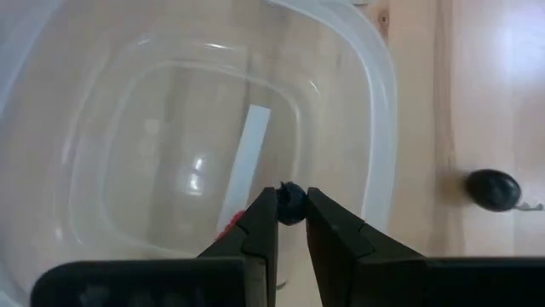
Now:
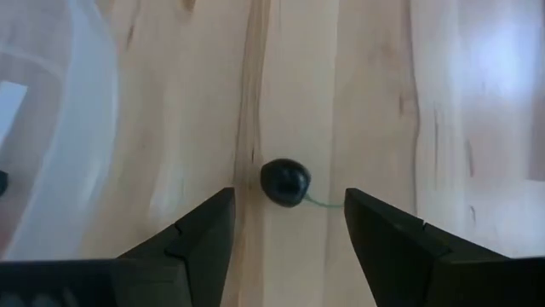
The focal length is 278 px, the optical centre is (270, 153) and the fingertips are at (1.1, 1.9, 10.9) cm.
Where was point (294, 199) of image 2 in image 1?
[505, 206]
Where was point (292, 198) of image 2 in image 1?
[504, 204]
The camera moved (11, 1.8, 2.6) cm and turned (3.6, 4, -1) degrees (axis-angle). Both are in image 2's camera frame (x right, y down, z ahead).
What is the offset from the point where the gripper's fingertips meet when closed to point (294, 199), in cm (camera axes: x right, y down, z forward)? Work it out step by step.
Match in image 1: (505, 206)
Lens distortion: small
With the camera's turn undone = (505, 206) rotated by (-3.6, -4, 1) degrees = (475, 225)
Shift in x = 475 - 294 = 181 px
Pixels from centre = 475 - 270 = 205 px
Depth = (focal length * move right - pixels from centre * move ahead) / shift = (278 * 11 - 205 * 2.6) / 181 = (3058 - 533) / 181 = 2525 / 181 = 14.0 cm
Right of the camera = (x - centre x) * depth / focal length = (294 - 270) * 14.0 / 278 = 1.2 cm
Down from the camera = (y - centre y) * depth / focal length = (199 - 153) * 14.0 / 278 = 2.3 cm
From the fingertips = (right, down, depth) - fingertips = (1.2, 2.3, 14.0) - (1.1, 1.9, 10.9) = (0.1, 0.4, 3.1) cm
Between the fingers? no
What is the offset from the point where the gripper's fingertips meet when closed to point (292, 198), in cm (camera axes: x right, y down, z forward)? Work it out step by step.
Match in image 1: (504, 204)
Lens distortion: small
With the camera's turn undone = (504, 204) rotated by (-3.6, -4, 1) degrees = (474, 223)
Shift in x = 474 - 292 = 182 px
Pixels from centre = 474 - 270 = 204 px
Depth = (focal length * move right - pixels from centre * move ahead) / shift = (278 * 11 - 204 * 2.6) / 182 = (3058 - 530.4) / 182 = 2527.6 / 182 = 13.9 cm
Right of the camera = (x - centre x) * depth / focal length = (292 - 270) * 13.9 / 278 = 1.1 cm
Down from the camera = (y - centre y) * depth / focal length = (198 - 153) * 13.9 / 278 = 2.2 cm
From the fingertips = (right, down, depth) - fingertips = (1.1, 2.2, 13.9) - (1.1, 1.9, 10.9) = (0.0, 0.3, 3.0) cm
Between the fingers? no
